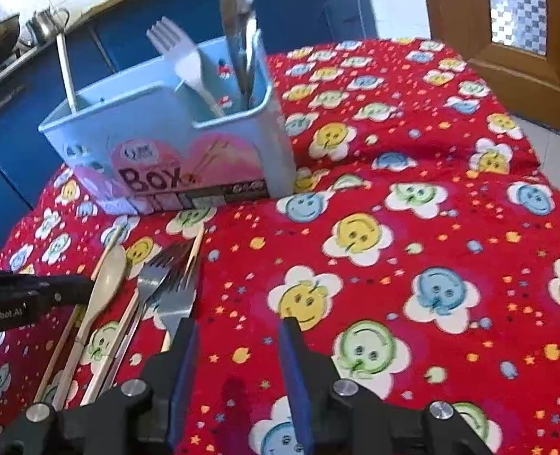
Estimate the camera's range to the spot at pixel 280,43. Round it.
101 centimetres.
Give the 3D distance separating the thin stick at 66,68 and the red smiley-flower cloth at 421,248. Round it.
33 centimetres.
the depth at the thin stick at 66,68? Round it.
23 centimetres.
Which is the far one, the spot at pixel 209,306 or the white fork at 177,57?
The white fork at 177,57.
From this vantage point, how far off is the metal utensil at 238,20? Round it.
19 centimetres.
